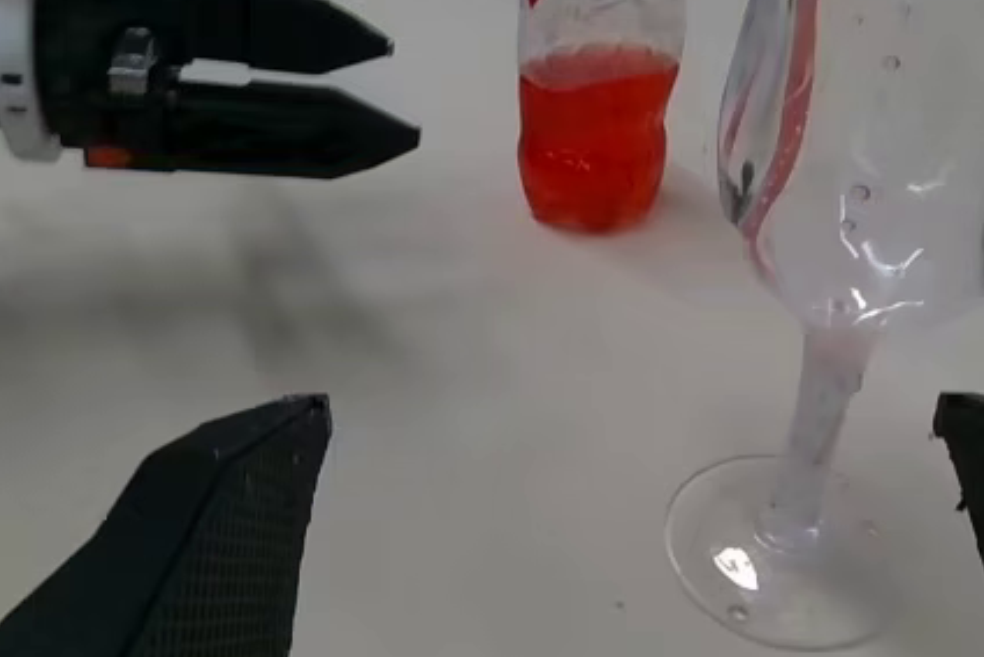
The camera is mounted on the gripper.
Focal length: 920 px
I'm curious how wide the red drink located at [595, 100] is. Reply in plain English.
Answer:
A grasp on the red drink located at [595, 100] requires a jaw opening of about 6.1 centimeters.
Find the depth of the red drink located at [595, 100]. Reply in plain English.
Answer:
The distance between the lens and the red drink located at [595, 100] is 36.1 centimeters.
